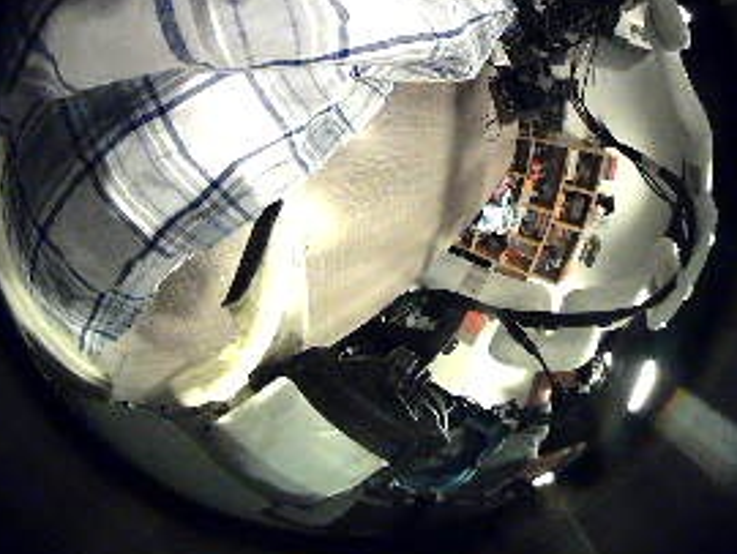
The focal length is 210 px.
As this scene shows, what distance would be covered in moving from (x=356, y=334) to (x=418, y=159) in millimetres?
400

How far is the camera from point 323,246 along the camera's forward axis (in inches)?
5.75

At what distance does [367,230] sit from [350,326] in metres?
0.126

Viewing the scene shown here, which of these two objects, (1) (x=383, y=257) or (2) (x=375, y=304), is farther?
(2) (x=375, y=304)

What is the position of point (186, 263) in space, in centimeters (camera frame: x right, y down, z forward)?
(-9.0, 0.5, 8.8)

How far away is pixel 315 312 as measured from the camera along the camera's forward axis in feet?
0.616

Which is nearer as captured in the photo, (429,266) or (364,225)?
(364,225)

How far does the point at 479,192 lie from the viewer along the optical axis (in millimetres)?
379

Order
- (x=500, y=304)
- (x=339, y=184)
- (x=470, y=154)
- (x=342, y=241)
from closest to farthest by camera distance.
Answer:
(x=339, y=184) → (x=342, y=241) → (x=470, y=154) → (x=500, y=304)

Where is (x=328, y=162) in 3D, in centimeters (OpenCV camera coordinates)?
(-2.3, -6.4, 10.6)

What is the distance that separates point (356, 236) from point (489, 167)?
1.302ft

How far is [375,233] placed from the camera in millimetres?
181

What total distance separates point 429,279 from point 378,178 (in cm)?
37.6

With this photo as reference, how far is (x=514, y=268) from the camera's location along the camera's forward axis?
2266 millimetres

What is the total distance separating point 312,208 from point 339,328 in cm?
15.3

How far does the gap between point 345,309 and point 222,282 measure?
128mm

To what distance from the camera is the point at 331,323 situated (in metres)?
0.219

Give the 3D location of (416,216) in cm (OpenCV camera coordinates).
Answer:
(5.3, -6.2, 22.0)

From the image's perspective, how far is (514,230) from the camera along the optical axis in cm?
205.1

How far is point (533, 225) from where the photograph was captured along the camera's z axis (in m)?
1.964

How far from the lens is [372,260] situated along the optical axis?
20.2cm

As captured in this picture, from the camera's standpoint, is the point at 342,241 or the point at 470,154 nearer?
the point at 342,241

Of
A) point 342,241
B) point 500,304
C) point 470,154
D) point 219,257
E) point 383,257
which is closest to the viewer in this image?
point 219,257
